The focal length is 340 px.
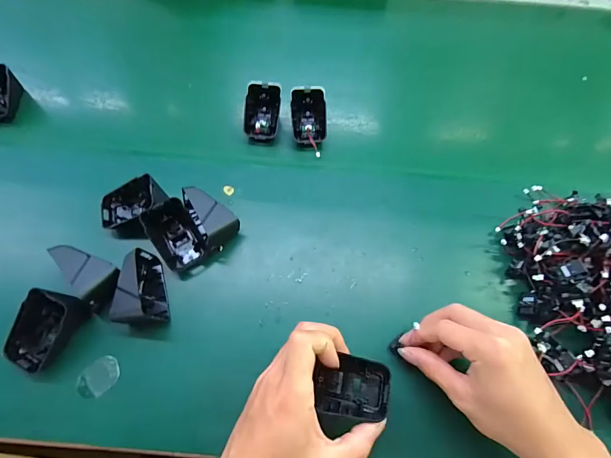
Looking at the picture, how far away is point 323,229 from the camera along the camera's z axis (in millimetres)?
373

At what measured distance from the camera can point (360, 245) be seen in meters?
0.368

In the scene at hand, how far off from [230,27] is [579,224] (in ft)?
2.712

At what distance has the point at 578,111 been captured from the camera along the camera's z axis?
96.2 cm

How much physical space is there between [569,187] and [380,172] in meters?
1.048

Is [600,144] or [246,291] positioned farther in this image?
[600,144]

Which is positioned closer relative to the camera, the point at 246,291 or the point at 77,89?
the point at 246,291

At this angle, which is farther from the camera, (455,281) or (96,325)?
(455,281)

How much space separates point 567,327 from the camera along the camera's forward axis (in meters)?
0.319

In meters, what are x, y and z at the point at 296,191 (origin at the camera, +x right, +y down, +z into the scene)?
(-0.010, -0.043, 0.393)

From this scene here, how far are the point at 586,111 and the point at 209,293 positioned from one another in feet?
3.774

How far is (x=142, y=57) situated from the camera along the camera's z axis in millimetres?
723

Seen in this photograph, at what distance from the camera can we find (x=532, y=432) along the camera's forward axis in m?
0.235

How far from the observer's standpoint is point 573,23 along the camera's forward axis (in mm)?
797

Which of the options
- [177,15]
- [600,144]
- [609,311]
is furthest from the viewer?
[600,144]

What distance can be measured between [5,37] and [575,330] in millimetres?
890

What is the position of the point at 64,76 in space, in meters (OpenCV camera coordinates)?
(-0.452, -0.287, 0.634)

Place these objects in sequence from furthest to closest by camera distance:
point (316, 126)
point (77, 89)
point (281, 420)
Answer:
1. point (77, 89)
2. point (316, 126)
3. point (281, 420)

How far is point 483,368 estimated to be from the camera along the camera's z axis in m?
0.248

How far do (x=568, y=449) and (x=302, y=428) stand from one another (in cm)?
18.1

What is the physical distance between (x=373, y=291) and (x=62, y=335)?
29.1cm

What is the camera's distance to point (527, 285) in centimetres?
34.7

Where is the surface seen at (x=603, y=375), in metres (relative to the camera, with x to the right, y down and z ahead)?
(0.267, 0.132, 0.302)
